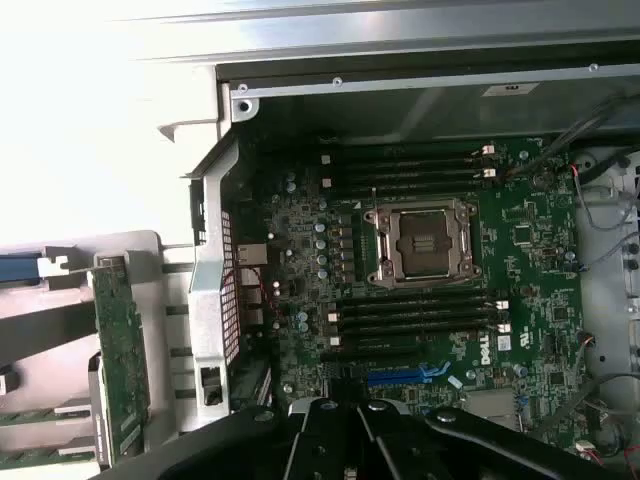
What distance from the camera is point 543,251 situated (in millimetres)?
351

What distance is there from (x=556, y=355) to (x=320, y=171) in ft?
0.886

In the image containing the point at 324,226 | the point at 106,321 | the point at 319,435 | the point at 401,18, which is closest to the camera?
the point at 319,435

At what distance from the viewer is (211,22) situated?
196mm

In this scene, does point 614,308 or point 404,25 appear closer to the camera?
point 404,25

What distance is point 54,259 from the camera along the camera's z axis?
0.249 m

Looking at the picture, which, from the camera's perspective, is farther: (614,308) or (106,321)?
(614,308)

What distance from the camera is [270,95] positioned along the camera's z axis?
8.12 inches

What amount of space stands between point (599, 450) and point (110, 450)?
0.415m

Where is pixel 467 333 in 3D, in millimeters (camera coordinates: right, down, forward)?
(134, 80, 354)

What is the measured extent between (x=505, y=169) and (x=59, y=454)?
1.555 feet

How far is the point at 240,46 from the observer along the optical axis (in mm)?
198

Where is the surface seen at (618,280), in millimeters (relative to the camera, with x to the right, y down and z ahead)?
(284, 34, 370)

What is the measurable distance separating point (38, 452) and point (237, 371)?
226 mm

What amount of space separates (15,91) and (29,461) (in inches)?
13.63

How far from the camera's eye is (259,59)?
0.656 feet

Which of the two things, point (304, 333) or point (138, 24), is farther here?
point (304, 333)

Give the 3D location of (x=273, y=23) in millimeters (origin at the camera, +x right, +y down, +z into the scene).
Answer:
(-23, -111, 195)

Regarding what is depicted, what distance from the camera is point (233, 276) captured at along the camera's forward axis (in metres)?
0.311

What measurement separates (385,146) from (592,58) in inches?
6.67

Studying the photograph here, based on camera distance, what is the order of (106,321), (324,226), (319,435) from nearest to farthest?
1. (319,435)
2. (106,321)
3. (324,226)

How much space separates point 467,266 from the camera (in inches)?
13.77

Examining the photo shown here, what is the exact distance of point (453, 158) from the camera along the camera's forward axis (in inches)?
13.94
